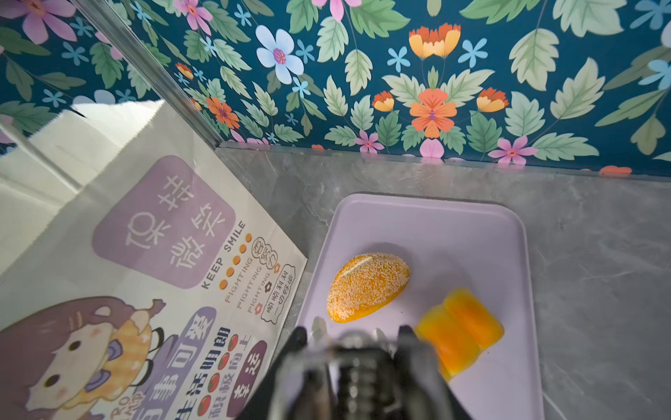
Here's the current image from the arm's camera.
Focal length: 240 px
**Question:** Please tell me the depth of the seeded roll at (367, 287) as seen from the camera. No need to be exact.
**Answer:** around 27 centimetres

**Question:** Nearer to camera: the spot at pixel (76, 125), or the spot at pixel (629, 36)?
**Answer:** the spot at pixel (76, 125)

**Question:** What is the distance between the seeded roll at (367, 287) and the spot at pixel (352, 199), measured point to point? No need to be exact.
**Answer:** around 16 centimetres

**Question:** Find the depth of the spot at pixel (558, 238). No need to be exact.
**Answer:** around 29 centimetres

